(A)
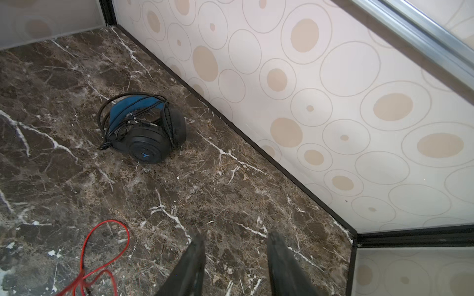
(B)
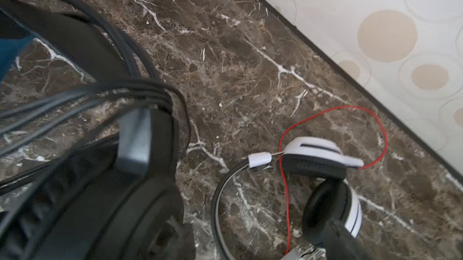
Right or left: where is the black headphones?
right

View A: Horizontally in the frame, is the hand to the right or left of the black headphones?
right

